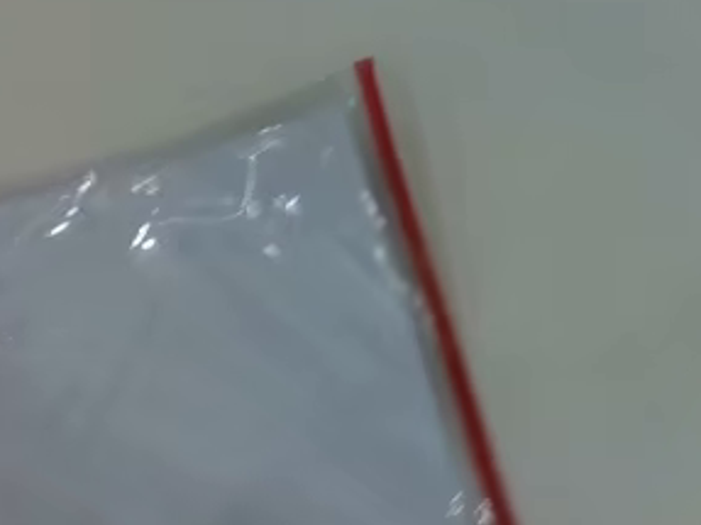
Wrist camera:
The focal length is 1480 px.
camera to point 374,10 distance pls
Approximately 784 millimeters.
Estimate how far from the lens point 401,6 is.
Approximately 783 millimeters.
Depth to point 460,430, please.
Approximately 689 millimeters.
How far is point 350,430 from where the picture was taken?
Approximately 693 millimeters.
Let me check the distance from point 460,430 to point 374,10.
Approximately 234 millimeters.
